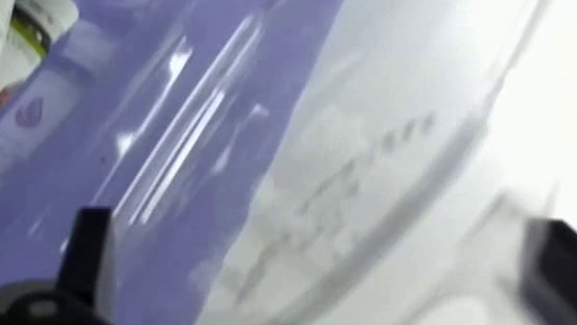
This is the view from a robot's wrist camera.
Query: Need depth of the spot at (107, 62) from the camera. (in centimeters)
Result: 27.2 cm
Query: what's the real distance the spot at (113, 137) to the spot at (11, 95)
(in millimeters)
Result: 46 mm
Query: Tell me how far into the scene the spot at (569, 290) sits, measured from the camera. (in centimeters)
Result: 15.0 cm
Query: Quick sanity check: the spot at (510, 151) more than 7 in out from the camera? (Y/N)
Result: Y
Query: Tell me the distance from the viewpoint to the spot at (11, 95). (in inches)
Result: 9.5 in
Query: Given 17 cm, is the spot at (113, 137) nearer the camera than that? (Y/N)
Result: N
